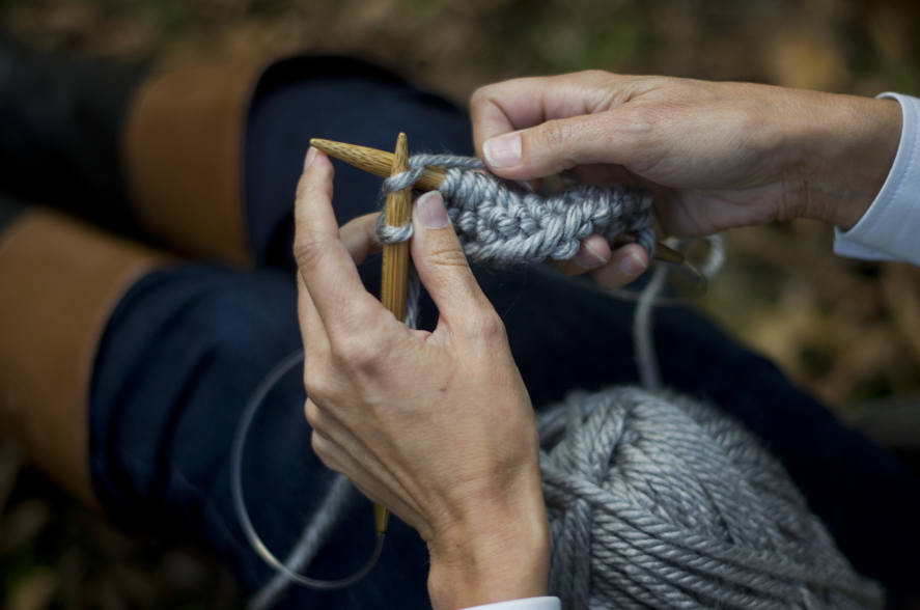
which of the wooden knitting needle located at [395, 265] and point [849, 477] does the camera see from farther away -> point [849, 477]
Give me the range from the camera to point [219, 502]. (Unit: mm) A rough figure will do. Just the number. -> 291
Between point [499, 240] and point [872, 500], which is nearer the lens? -> point [499, 240]
Estimate the distance that separates the wooden knitting needle located at [395, 265] and point [849, 477]. (Unit: mm) A rough figure will do. Just the number. -> 236
